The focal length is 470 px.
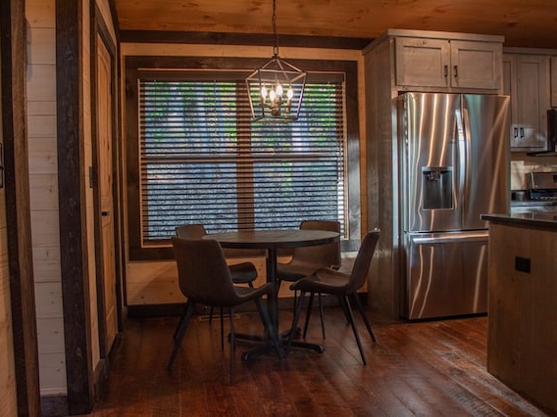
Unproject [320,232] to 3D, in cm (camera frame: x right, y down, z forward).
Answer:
(29, 17, 328)

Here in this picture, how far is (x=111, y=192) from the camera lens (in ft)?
11.2

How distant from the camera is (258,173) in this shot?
4188 millimetres

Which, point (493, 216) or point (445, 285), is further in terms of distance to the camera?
point (445, 285)

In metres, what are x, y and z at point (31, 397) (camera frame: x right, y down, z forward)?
(-0.70, 0.54, 1.34)

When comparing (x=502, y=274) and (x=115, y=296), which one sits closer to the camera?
(x=502, y=274)

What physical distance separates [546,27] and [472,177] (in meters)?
1.61

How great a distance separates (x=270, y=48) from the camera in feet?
13.7

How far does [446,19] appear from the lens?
13.0 ft

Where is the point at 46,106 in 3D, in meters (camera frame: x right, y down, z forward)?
(-1.06, -0.47, 2.14)

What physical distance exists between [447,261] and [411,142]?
3.30ft

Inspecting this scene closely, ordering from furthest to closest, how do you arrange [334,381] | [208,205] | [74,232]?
[208,205]
[334,381]
[74,232]

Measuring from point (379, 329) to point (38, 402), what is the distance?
8.61ft

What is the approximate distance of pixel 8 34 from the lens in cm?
122

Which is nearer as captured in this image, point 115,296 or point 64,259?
point 64,259

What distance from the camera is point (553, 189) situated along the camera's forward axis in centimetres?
472

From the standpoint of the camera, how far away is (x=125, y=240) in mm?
3986

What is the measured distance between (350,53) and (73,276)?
3.16 m

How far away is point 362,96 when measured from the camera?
430cm

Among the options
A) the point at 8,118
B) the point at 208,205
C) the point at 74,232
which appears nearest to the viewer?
the point at 8,118

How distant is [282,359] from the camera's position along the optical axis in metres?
2.94

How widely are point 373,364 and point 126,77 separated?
9.73 ft

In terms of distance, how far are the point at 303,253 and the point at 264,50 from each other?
5.97 feet
